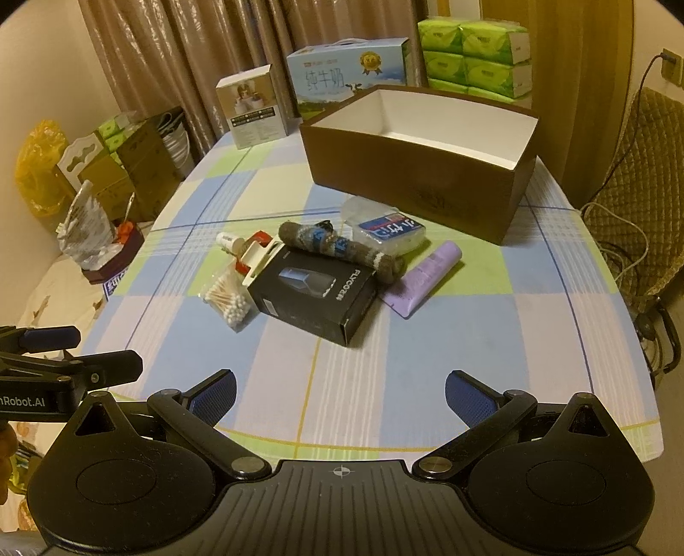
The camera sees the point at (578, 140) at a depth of 27.2 inches.
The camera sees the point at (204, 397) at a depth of 3.9 inches.
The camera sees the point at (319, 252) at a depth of 14.1 inches.
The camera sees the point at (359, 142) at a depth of 16.3 inches.
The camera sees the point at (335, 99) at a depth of 25.8 inches.
